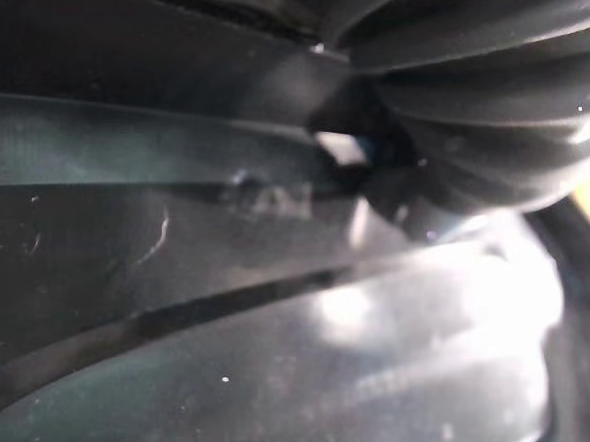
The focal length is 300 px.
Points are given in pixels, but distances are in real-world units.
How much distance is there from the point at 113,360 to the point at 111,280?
22 millimetres

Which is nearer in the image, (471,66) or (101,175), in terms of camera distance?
(471,66)

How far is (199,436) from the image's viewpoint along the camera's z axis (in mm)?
90

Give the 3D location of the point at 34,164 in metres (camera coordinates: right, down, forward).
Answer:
(-0.072, -0.016, 0.086)

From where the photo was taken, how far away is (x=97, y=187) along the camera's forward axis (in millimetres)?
92

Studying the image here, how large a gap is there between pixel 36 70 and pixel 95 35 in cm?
1.9

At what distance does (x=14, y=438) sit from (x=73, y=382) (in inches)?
0.66

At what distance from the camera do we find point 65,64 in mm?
81

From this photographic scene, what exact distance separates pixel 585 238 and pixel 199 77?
0.21m

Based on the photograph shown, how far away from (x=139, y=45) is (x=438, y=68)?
7.5 centimetres

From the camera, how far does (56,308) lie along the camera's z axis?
8.4 cm

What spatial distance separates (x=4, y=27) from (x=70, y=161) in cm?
3.4

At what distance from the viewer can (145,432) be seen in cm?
8.7

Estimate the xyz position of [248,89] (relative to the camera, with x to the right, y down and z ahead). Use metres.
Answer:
(-0.015, -0.044, 0.102)

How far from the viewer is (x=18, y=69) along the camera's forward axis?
0.08 m

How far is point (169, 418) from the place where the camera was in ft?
0.29

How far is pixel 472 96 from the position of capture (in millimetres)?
59

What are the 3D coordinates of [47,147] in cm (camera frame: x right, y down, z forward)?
(-7.0, -2.1, 8.8)

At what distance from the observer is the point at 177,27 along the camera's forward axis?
0.262ft

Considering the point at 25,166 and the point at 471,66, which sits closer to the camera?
the point at 471,66

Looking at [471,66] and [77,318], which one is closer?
[471,66]
